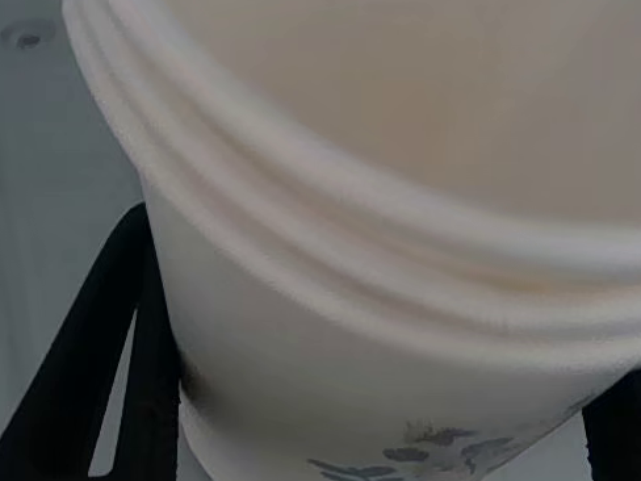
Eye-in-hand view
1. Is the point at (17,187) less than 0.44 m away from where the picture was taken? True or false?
True
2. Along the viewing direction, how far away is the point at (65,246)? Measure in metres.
0.178 m
